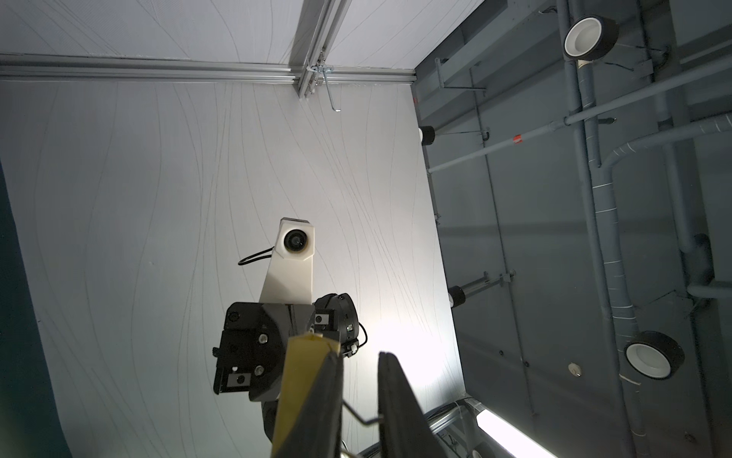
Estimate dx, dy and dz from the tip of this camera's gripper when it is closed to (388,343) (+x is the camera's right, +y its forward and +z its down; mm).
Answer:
(74, 631, 272)

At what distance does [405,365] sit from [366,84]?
781 millimetres

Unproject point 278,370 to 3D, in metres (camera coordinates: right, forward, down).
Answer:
(-0.064, 0.198, 0.108)

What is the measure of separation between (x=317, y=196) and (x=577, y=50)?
1.255 meters

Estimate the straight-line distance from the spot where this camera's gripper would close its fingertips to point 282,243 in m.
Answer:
0.152

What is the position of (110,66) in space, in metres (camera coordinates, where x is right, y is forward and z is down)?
(-0.513, 0.523, -0.295)

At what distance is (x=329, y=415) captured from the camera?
0.214ft

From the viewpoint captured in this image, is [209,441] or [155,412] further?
[209,441]

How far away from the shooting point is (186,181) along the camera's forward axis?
1.894 ft

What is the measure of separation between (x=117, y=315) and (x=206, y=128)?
1.349 ft

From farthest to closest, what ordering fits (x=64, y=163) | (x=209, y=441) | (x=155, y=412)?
(x=209, y=441), (x=155, y=412), (x=64, y=163)

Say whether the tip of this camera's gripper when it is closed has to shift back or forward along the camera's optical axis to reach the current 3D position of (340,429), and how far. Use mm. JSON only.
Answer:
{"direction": "back", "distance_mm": 18}

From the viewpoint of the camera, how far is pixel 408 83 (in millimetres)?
811

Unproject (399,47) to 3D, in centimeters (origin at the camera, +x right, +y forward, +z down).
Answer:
(9.9, 66.8, -42.3)

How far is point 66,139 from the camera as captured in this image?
19.65 inches

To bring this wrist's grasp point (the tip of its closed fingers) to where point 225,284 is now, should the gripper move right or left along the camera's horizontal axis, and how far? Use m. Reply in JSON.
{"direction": "left", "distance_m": 0.317}

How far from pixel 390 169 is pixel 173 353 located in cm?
67.9

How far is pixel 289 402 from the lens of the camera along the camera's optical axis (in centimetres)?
10.0

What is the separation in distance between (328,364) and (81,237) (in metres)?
0.680

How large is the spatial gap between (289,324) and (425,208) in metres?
0.658

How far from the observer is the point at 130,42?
1.636 ft

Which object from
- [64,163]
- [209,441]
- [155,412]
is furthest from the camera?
[209,441]

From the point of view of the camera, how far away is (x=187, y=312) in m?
0.565

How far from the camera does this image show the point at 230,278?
23.68 inches

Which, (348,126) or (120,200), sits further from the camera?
(348,126)

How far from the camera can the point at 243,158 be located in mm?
629

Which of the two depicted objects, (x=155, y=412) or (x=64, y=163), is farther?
(x=155, y=412)
